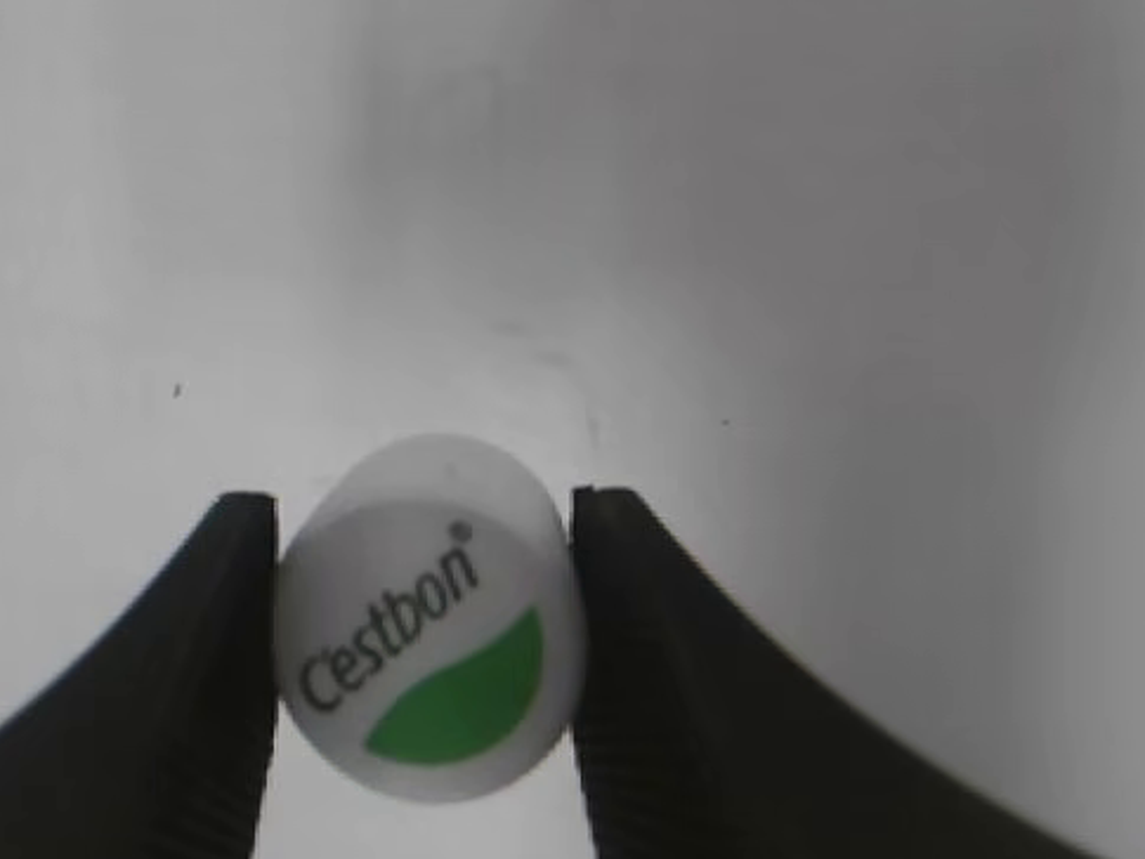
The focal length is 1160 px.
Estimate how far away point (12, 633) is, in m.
0.198
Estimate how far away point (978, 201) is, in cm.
16.3
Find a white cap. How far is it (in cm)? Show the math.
Position in the image: (430, 626)
Edges: (275, 618), (581, 618)
Span in pixels = 581 - 275 = 306 px
Real span: about 2.9 cm
Distance = focal length * real span / span in pixels = 1160 * 2.9 / 306 = 11.0 cm
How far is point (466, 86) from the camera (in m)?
0.167
